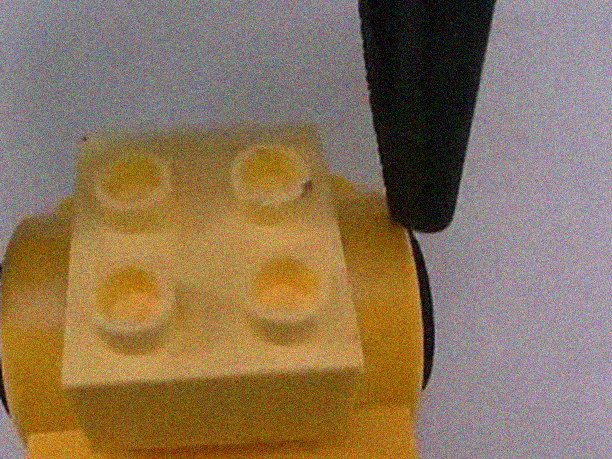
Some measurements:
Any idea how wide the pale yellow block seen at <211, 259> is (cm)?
3.2
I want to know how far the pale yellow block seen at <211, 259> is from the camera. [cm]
8.5
